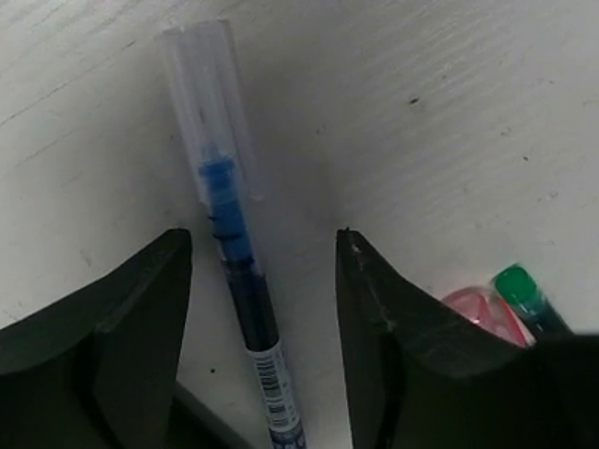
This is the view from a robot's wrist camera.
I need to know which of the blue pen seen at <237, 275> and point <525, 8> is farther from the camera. the blue pen seen at <237, 275>
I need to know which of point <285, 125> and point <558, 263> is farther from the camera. point <558, 263>
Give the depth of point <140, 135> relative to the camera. Its depth is about 13.7 cm.
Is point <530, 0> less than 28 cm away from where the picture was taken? yes
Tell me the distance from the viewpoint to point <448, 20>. About 13.2 cm from the camera.
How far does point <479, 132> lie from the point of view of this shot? It's roughly 14.5 cm from the lens.
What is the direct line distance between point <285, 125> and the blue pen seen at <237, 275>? It comes to 4.1 cm.
